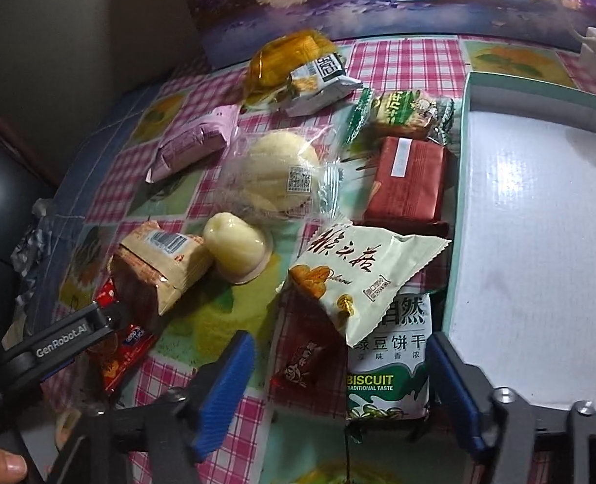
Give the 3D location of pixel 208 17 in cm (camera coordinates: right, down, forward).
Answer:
(-14.3, -32.9, 33.6)

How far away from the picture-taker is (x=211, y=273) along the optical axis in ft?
0.728

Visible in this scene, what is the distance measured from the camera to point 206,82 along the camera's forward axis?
0.398 m

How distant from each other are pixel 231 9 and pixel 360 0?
0.587 feet

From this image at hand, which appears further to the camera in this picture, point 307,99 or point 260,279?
point 307,99

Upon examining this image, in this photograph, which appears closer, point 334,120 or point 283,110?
point 334,120

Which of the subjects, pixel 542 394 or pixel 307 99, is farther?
pixel 307 99

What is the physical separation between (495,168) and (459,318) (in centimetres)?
10.6

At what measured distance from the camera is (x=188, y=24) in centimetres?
44.5

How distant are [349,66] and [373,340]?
0.280 metres

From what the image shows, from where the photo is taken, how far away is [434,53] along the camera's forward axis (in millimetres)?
246

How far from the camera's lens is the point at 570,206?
0.433ft

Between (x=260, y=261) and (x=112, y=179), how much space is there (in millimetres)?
331

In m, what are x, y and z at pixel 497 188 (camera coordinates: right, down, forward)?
(0.126, -0.036, 0.159)

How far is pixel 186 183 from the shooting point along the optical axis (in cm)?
29.0

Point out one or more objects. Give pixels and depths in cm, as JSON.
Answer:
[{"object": "wrapped bun", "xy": [279, 170], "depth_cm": 18.9}, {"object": "jelly cup", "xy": [237, 253], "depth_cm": 19.4}, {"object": "orange packet", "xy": [284, 58], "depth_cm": 27.7}, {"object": "green biscuit packet", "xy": [388, 370], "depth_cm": 12.3}, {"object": "pink packet", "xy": [196, 145], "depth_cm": 27.0}, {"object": "small red candy", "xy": [301, 365], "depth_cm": 14.9}]

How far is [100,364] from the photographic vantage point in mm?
198

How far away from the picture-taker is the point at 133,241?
0.221m
